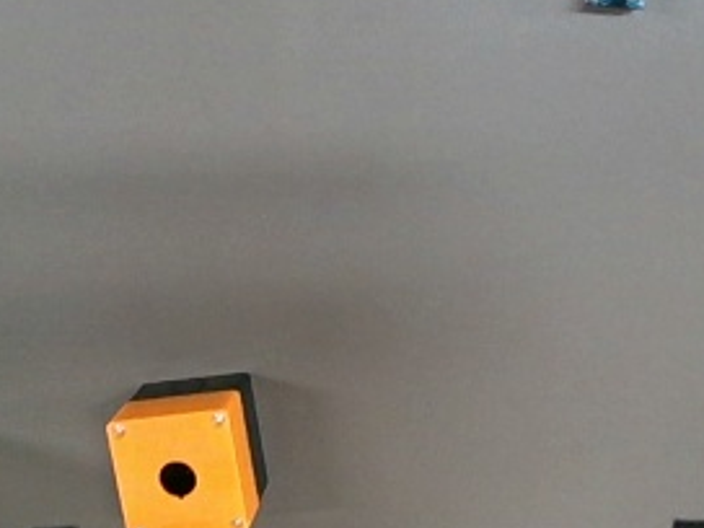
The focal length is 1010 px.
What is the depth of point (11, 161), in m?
0.61
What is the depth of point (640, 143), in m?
0.60
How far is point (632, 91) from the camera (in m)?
0.60
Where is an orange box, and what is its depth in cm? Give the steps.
Location: (187, 456)
Edge pixels: (115, 473), (261, 449)
Size in the image = sqrt((261 - 115)^2 + (473 - 449)^2) = 148 px
Real size: about 8.5 cm
Distance from the camera = focal length * real size / size in the image = 1010 * 8.5 / 148 = 58.0 cm
